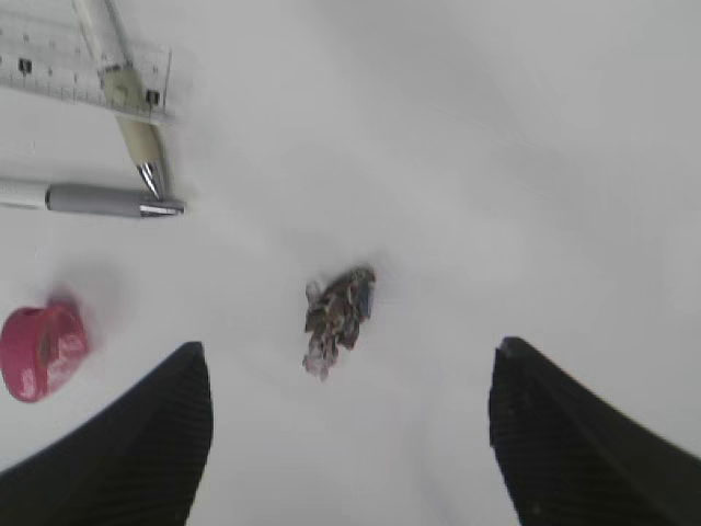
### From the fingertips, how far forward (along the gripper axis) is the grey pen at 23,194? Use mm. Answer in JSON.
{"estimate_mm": 124}

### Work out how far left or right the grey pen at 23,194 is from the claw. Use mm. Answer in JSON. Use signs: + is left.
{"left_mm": 136}

